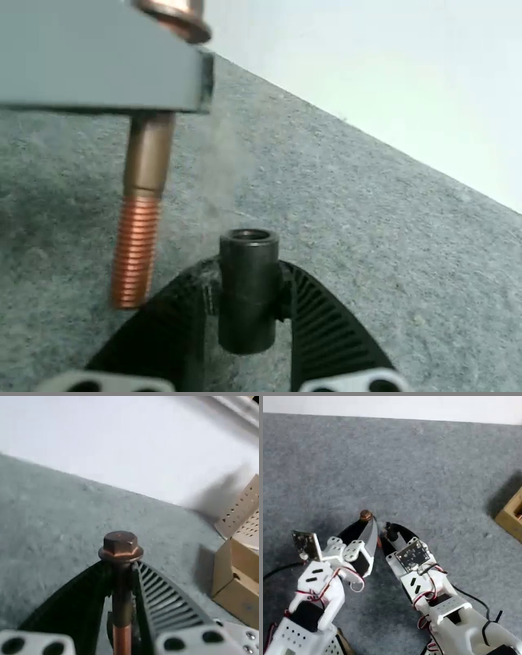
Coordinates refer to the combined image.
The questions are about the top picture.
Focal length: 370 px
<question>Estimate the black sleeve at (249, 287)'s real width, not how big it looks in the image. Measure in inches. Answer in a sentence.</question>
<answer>The width across the black sleeve at (249, 287) works out to 0.7 inches.</answer>
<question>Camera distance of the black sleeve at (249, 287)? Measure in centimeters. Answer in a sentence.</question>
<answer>From the viewpoint of this photo, the black sleeve at (249, 287) is 11.0 centimeters away.</answer>
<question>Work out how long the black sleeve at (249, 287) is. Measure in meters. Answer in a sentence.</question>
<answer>The object referred to as the black sleeve at (249, 287) is roughly 0.039 meters long.</answer>
